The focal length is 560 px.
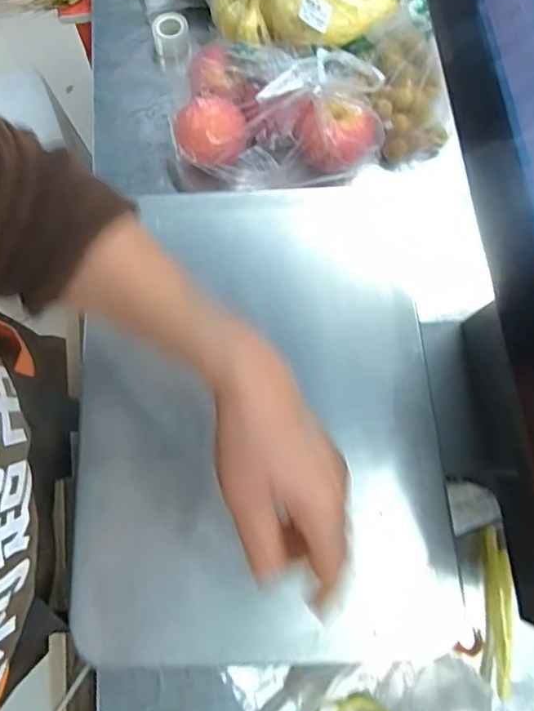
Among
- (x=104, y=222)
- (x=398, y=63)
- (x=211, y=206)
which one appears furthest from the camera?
(x=398, y=63)

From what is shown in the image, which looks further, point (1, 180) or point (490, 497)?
point (490, 497)

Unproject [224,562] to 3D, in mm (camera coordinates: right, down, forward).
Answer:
(-37, 153, 470)

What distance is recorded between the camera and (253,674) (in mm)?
525

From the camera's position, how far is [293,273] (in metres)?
0.526

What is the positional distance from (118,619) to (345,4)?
0.624 meters

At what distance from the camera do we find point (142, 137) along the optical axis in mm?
621

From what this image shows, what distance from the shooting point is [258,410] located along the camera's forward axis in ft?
1.030

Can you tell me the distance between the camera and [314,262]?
525mm

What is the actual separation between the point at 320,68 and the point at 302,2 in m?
0.081

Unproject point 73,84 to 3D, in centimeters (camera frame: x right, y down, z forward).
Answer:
(-62.5, -87.9, 161.7)

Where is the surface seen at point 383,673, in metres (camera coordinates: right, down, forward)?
(0.092, 0.252, 0.529)

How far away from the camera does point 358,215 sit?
1.778ft

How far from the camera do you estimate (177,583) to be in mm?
464

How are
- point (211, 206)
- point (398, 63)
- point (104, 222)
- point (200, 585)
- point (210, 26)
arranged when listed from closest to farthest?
point (104, 222) < point (200, 585) < point (211, 206) < point (398, 63) < point (210, 26)

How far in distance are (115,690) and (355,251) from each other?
43.0cm

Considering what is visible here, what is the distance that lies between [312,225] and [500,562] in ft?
1.127

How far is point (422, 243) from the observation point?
2.402ft

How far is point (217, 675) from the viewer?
0.515 meters

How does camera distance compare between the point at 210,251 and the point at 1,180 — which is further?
the point at 210,251

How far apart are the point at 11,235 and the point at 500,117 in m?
0.250

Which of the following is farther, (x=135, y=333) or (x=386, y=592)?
(x=386, y=592)

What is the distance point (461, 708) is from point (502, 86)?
476 mm
